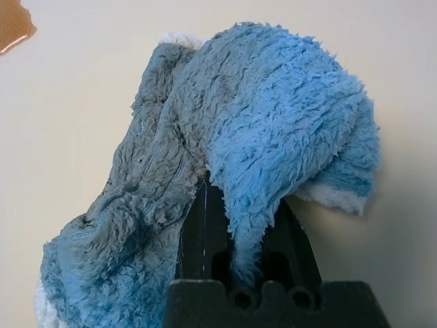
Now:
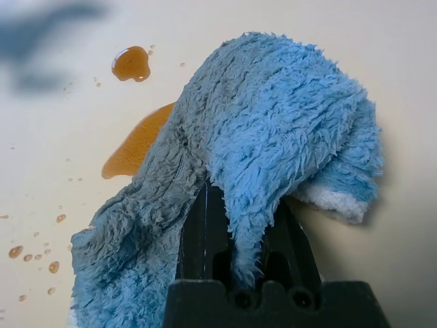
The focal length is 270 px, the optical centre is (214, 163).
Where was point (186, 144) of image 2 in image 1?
moved
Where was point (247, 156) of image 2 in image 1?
moved
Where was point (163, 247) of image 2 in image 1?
moved
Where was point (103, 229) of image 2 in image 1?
moved
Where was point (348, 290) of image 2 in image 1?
on the gripper
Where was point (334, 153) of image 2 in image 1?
moved
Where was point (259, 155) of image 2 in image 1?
moved
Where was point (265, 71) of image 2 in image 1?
moved
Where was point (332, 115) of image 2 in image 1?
moved
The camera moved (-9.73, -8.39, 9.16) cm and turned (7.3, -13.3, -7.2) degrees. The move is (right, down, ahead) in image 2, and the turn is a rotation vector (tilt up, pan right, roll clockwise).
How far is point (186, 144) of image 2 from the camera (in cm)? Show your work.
Match in image 1: it moved, so can't triangulate
Depth by eye ≈ 11.9 cm
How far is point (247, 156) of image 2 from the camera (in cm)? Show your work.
Match in image 1: it moved, so can't triangulate
Depth by eye ≈ 8.7 cm
